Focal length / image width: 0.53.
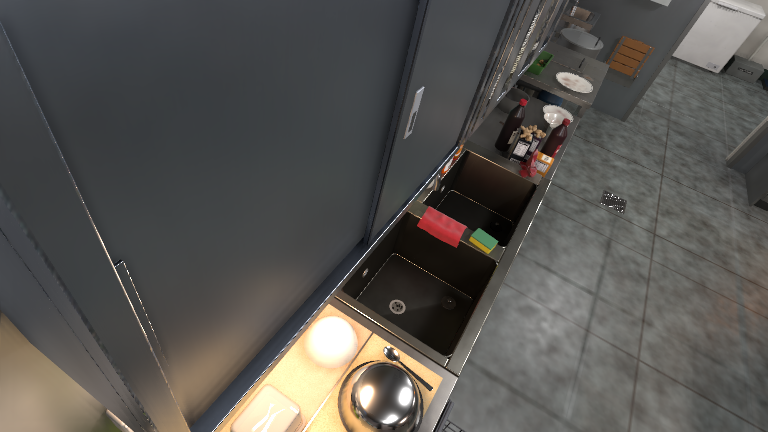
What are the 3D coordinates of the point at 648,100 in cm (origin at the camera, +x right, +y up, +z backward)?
(312.1, 136.3, -494.3)

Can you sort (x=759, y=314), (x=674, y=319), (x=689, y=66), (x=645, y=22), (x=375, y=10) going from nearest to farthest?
(x=375, y=10) < (x=674, y=319) < (x=759, y=314) < (x=645, y=22) < (x=689, y=66)

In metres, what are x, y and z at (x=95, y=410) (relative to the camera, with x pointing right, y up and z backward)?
(-0.553, -0.373, -0.803)

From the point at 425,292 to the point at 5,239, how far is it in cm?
166.3

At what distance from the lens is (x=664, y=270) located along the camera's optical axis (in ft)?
9.809

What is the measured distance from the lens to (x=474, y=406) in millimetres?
2064

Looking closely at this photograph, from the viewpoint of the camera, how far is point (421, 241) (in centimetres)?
179.6

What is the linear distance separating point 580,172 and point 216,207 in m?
3.795

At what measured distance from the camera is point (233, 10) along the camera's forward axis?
0.859 ft

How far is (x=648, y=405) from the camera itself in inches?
88.34

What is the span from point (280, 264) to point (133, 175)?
27.8 cm

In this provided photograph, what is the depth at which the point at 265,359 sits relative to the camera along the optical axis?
0.609 metres

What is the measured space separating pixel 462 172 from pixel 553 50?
1563 mm

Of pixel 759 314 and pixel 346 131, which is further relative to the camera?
pixel 759 314

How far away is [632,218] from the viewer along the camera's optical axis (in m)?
3.334

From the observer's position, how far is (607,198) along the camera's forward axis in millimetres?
3448

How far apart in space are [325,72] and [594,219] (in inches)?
130.22

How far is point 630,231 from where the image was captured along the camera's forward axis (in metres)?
3.218

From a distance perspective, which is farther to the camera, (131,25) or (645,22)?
(645,22)

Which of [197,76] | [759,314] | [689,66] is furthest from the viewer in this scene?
[689,66]

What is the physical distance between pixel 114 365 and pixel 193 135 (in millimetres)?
171

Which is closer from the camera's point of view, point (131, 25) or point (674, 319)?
point (131, 25)

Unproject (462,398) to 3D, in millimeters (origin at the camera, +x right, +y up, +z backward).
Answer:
(390, -906, -2080)
